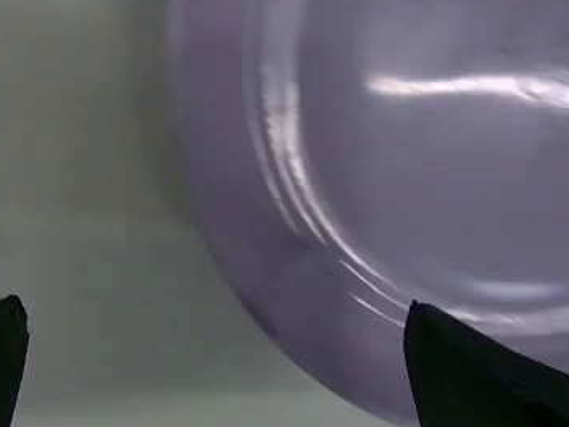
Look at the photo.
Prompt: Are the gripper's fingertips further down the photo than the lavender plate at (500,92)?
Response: yes

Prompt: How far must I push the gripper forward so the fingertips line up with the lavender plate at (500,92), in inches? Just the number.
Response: 2.0

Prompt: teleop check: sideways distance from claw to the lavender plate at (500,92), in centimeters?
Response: right 7.3

